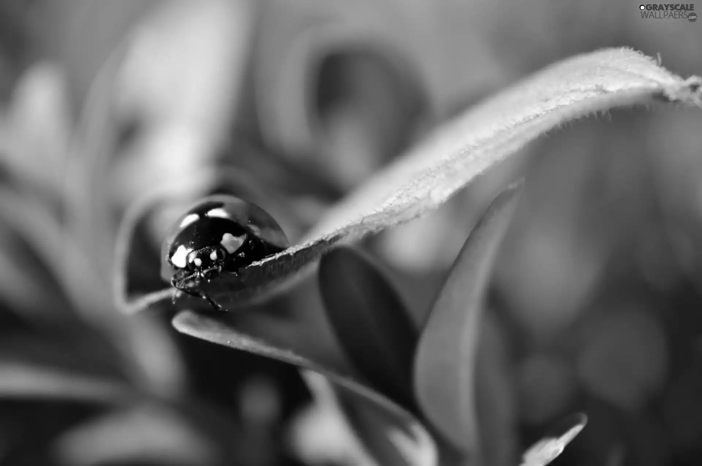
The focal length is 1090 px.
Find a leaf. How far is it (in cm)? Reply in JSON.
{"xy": [460, 330], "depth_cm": 4.8}
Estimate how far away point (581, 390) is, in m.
0.063
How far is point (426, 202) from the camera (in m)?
0.042
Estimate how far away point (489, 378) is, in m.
0.056
